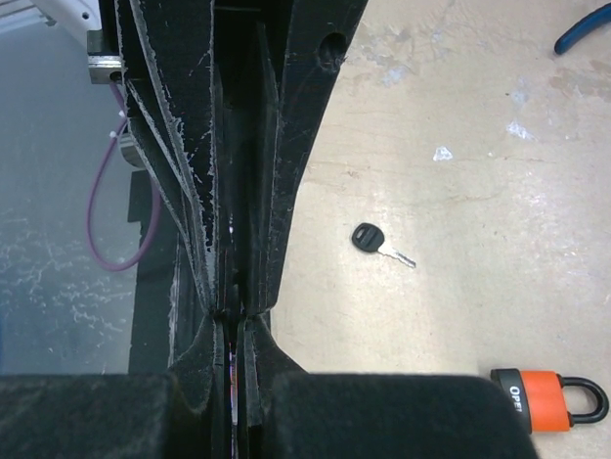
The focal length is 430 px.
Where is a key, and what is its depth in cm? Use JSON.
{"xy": [368, 236], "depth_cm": 40.4}
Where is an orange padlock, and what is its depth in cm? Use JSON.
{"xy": [532, 388], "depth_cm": 31.2}
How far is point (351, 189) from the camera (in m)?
0.43
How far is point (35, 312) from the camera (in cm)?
49.0
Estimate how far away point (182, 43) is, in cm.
9.5
